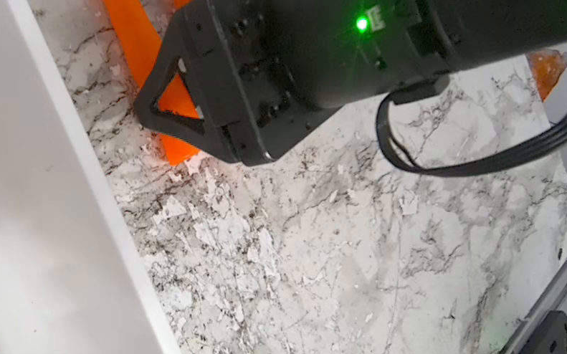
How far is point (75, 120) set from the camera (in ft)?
0.549

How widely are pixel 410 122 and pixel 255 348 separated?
0.246 metres

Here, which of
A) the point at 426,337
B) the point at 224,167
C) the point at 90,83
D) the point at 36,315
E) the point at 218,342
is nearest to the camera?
the point at 36,315

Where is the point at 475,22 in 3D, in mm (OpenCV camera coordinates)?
(52, -42, 167)

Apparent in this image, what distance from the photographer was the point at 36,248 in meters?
0.213

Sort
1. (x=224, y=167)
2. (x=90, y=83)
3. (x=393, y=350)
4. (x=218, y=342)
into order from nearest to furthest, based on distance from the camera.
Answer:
(x=90, y=83) → (x=218, y=342) → (x=224, y=167) → (x=393, y=350)

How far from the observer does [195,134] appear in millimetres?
214

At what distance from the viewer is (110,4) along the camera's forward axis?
0.263m

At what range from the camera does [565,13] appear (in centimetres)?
16.0

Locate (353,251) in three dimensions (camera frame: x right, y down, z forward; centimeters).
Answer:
(4.5, 5.3, 38.8)

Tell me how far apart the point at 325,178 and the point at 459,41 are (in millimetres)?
214

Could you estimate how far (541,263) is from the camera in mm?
596

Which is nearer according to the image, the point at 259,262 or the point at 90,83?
the point at 90,83

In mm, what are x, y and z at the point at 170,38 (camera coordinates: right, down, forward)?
(-47, -54, 197)

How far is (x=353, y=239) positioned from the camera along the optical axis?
0.390m

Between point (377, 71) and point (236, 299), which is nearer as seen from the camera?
point (377, 71)

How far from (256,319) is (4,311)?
0.160m

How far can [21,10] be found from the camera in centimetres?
15.7

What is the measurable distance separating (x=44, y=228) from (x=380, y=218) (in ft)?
0.918

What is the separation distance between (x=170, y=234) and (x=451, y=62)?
0.165 meters

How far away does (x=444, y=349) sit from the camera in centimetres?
45.0

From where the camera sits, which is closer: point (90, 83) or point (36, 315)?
point (36, 315)

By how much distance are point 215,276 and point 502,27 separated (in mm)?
189
